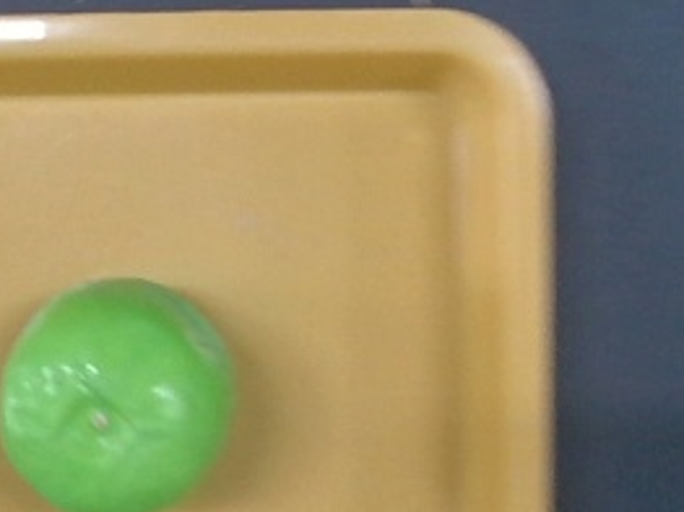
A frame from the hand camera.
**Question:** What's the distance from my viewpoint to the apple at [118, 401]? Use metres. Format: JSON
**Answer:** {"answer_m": 0.296}

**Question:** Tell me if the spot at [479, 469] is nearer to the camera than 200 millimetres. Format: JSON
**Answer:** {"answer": false}

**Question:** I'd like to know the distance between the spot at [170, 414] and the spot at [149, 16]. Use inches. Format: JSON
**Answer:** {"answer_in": 5.1}

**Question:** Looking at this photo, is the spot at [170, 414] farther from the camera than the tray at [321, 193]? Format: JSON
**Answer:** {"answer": false}

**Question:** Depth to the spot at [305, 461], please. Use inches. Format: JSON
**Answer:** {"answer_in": 14.3}

